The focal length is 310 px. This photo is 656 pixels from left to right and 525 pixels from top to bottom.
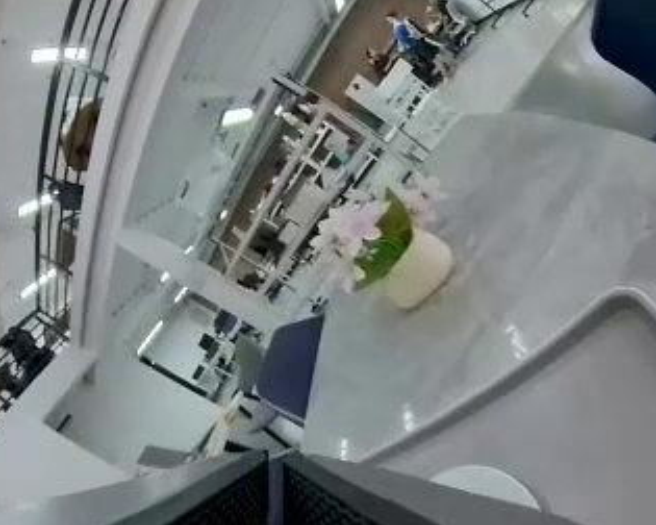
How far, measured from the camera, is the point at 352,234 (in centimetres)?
44.6

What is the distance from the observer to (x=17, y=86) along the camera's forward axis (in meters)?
2.835

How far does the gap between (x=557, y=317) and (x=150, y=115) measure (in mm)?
2918

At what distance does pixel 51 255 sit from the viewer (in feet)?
11.112

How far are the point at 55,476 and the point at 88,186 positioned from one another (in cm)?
264.7

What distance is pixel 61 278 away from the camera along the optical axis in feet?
12.348

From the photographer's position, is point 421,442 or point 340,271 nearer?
point 421,442

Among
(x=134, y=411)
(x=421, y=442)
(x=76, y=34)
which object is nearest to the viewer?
(x=421, y=442)

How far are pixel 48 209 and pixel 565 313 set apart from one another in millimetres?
4734

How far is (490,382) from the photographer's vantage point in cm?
26.3

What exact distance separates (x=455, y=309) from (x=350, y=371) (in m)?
0.241

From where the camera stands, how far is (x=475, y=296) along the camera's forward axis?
1.315 feet

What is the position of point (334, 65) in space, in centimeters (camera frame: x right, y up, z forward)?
(22.8, 411.4, 617.6)

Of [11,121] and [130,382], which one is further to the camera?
[130,382]

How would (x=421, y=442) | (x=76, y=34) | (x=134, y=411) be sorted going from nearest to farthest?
(x=421, y=442) → (x=76, y=34) → (x=134, y=411)

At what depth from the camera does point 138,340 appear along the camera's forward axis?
17.214 ft

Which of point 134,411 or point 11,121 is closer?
point 11,121

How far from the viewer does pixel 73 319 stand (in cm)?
346.0

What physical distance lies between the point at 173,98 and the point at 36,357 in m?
4.214

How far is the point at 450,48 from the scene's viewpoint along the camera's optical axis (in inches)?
205.44

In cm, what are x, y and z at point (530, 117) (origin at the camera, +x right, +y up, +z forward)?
(36.3, 26.1, 51.1)

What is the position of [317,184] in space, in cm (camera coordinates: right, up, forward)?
(-8.1, 67.2, 269.7)

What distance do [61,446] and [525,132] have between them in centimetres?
338.2
